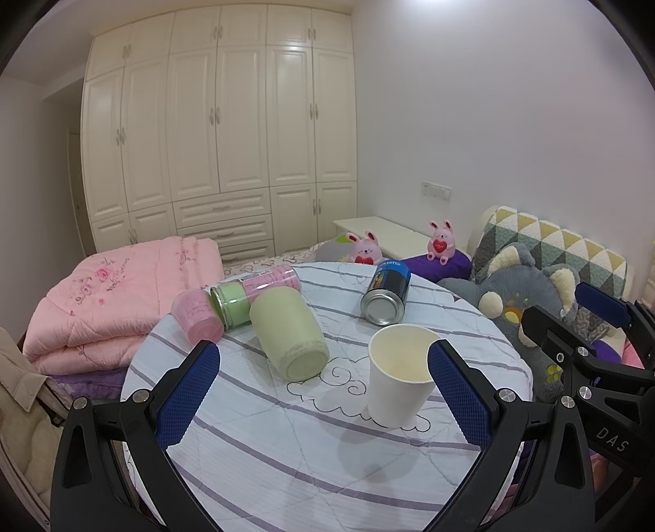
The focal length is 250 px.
Does the grey plush at pixel x=528, y=295 lie beyond 0.28m of the camera? Format: JSON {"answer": true}
Does the folded pink quilt at pixel x=111, y=295 lie beyond 0.4m of the camera? Format: JSON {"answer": true}
Does the round striped table at pixel x=287, y=458 lie beyond 0.27m of the camera? Format: JSON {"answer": false}
